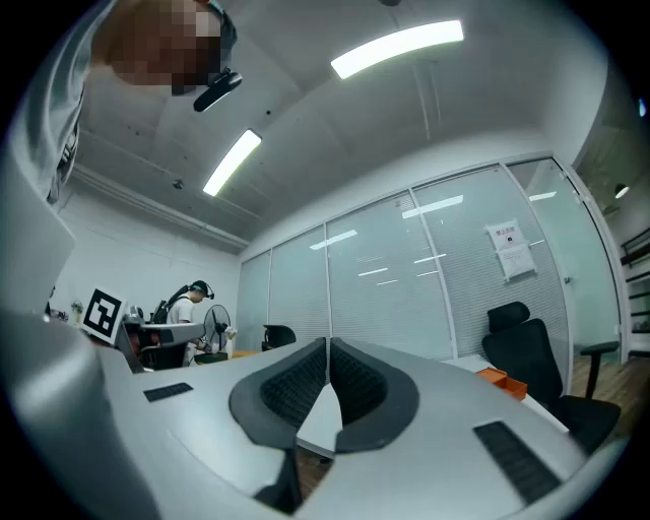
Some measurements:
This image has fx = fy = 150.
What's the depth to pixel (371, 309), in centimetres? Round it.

about 137 centimetres

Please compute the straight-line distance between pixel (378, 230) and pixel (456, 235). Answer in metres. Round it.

about 0.76 metres

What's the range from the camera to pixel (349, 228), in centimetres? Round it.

about 178 centimetres

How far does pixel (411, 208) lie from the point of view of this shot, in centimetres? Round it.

about 141 centimetres

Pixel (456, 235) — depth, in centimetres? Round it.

about 111 centimetres

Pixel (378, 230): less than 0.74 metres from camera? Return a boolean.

false

